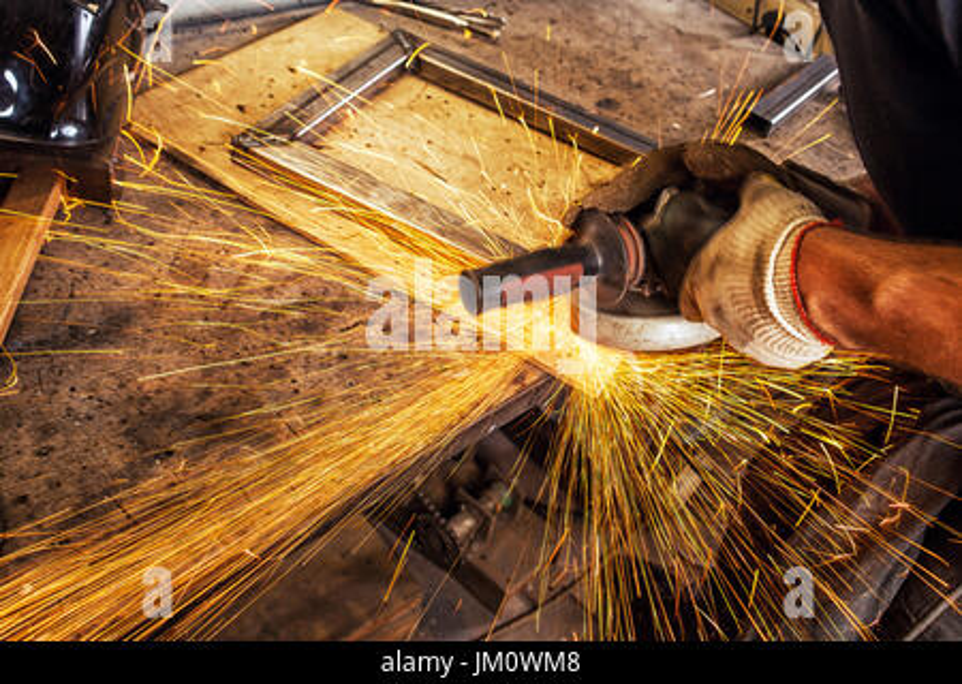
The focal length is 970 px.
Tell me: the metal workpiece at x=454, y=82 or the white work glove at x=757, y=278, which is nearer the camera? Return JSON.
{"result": "white work glove"}
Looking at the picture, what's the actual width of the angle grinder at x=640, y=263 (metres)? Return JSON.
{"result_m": 0.11}
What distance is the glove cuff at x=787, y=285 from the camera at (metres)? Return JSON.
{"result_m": 0.70}
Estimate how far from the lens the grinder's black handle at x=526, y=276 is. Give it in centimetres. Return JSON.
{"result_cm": 69}
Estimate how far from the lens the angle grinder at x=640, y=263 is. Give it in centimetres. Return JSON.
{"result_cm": 77}
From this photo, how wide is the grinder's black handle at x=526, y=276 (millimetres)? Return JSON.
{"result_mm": 33}
